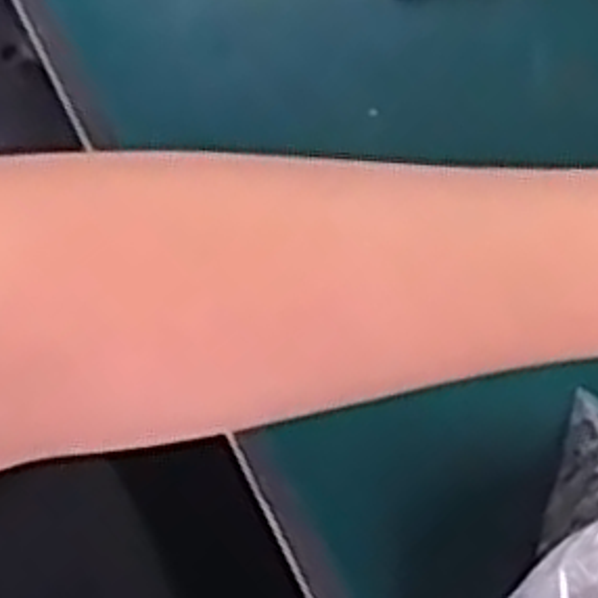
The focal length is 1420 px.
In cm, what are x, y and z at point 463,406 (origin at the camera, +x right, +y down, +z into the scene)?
(4.8, 3.2, 41.7)

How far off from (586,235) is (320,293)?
6.5cm

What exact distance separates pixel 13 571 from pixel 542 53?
0.346m

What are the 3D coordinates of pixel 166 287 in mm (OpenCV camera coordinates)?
(-31, -3, 334)

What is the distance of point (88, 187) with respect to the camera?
1.122 ft

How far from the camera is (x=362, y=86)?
1.452 ft

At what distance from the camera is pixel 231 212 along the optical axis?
1.111ft

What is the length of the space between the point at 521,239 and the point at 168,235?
0.275 ft

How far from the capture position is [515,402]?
415mm

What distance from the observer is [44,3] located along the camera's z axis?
45.8 centimetres

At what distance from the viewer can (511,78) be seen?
43.9 centimetres

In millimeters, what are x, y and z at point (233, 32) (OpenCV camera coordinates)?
(-21, -84, 451)

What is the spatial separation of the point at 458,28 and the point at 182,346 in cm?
15.8

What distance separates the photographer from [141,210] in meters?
0.338

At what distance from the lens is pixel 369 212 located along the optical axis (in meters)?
0.339

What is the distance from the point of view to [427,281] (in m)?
0.341

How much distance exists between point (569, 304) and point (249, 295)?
7.7 centimetres

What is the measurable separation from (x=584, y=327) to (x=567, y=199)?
0.031 m
